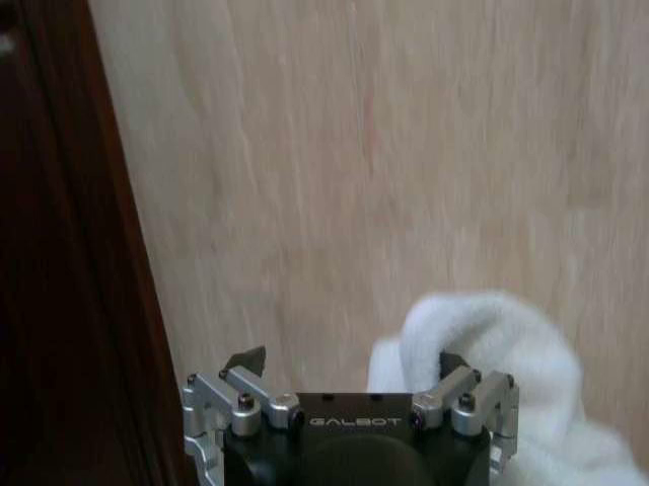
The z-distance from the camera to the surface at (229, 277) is 34 centimetres.
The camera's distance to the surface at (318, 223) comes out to 31 centimetres.
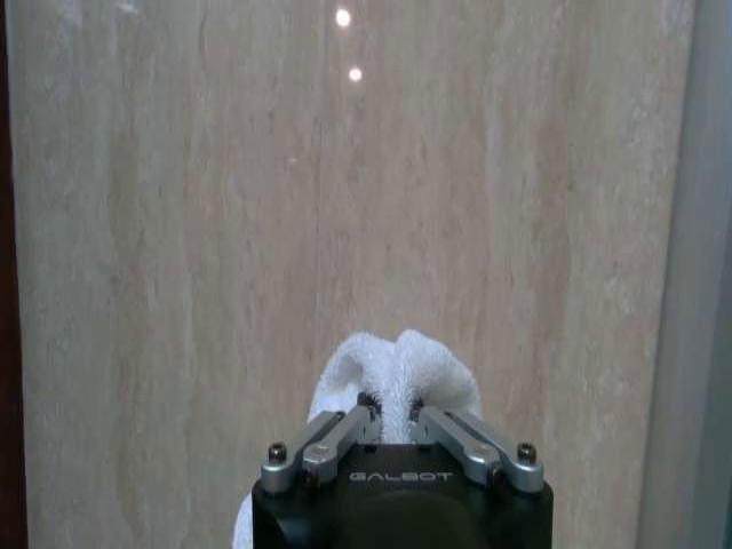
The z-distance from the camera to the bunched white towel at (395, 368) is 18 centimetres.
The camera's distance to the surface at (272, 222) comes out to 28 centimetres.
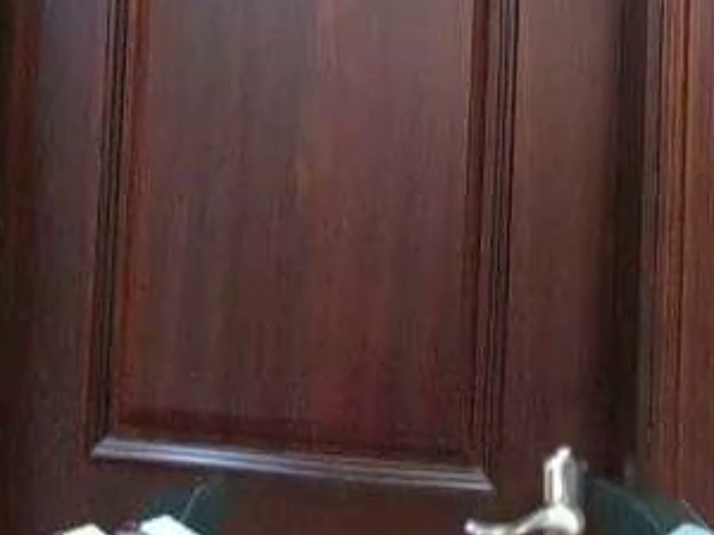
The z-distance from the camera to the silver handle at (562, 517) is 78 centimetres.
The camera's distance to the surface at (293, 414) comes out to 82 centimetres.
